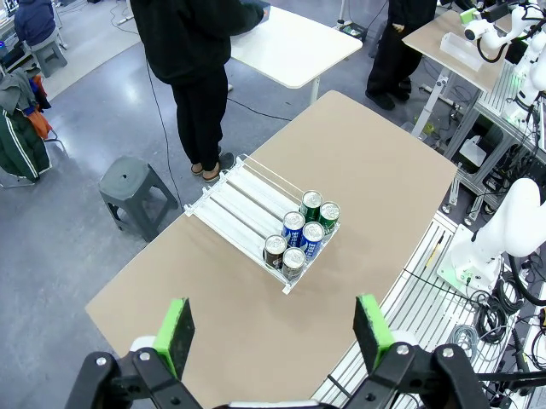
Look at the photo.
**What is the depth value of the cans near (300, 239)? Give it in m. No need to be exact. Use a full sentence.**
As far as I can tell, the cans near (300, 239) are 0.8 metres from the camera.

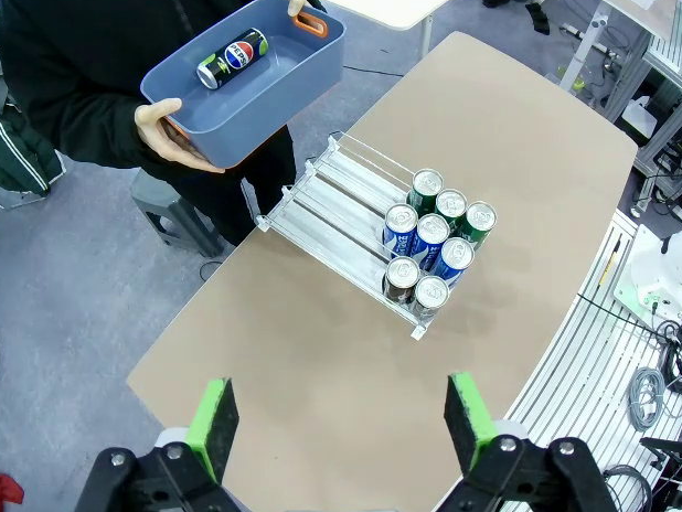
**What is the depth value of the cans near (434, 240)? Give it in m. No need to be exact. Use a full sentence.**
As far as I can tell, the cans near (434, 240) are 0.6 metres from the camera.

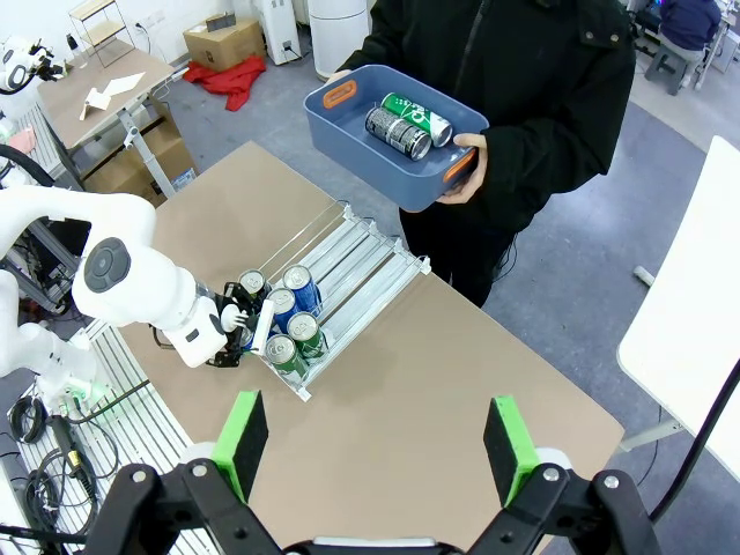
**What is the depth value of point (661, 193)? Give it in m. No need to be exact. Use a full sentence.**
As far as I can tell, point (661, 193) is 2.1 metres from the camera.

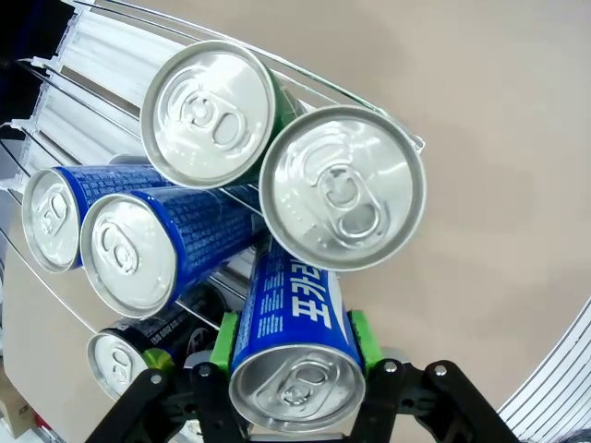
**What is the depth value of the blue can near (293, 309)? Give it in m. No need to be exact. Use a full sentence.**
As far as I can tell, the blue can near (293, 309) is 0.1 metres from the camera.

